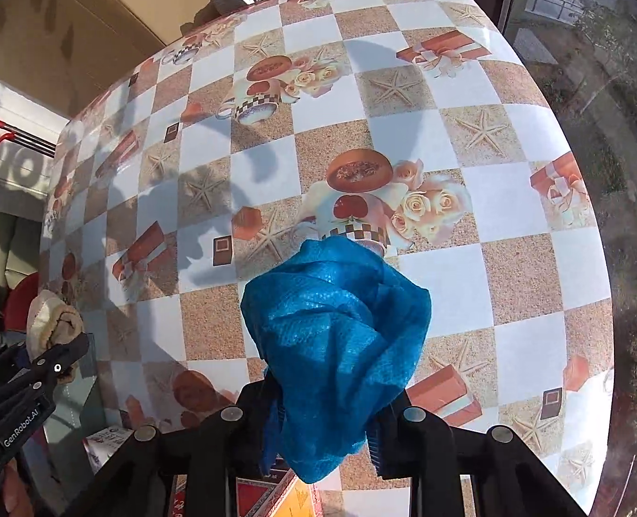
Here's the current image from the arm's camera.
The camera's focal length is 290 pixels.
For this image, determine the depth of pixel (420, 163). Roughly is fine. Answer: 0.22 meters
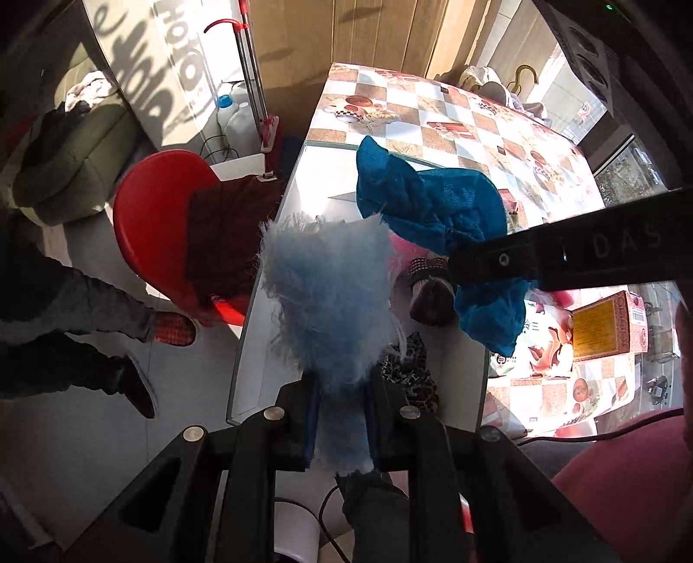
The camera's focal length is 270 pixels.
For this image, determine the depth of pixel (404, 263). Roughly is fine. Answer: 0.30 meters
